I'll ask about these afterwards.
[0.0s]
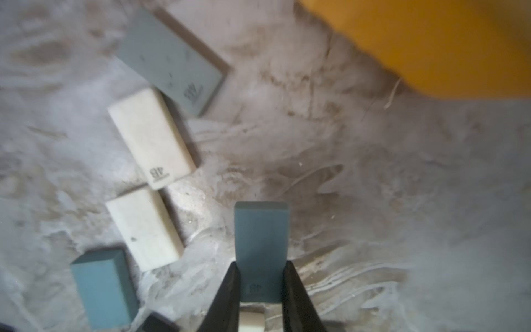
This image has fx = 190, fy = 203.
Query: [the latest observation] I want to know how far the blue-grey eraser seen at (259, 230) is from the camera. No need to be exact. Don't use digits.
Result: eight centimetres
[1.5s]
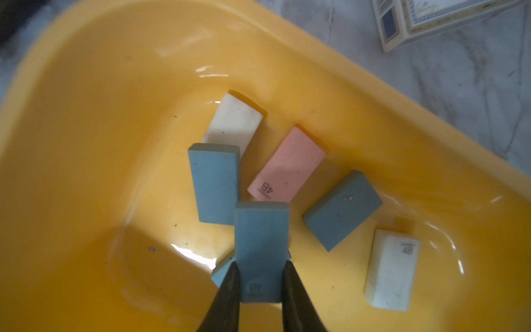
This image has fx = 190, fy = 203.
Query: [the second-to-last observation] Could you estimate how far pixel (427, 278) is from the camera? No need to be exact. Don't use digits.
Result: fourteen centimetres
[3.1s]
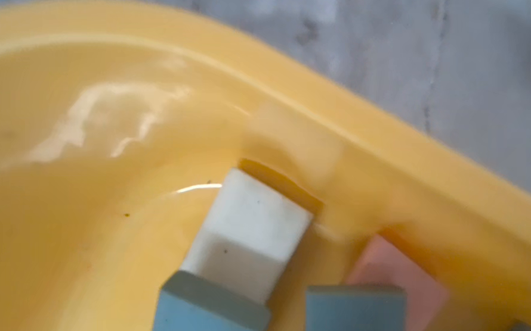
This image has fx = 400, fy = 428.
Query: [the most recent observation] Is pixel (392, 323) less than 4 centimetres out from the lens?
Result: nope
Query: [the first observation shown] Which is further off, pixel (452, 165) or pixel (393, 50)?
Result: pixel (452, 165)
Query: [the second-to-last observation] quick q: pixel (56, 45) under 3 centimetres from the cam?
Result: nope
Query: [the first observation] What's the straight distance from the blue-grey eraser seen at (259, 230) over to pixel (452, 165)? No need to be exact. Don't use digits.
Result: thirteen centimetres
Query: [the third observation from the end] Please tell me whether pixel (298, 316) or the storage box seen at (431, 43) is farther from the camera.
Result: the storage box seen at (431, 43)
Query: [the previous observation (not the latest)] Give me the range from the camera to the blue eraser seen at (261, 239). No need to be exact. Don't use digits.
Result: eight centimetres
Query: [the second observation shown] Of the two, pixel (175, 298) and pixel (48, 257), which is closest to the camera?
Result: pixel (48, 257)
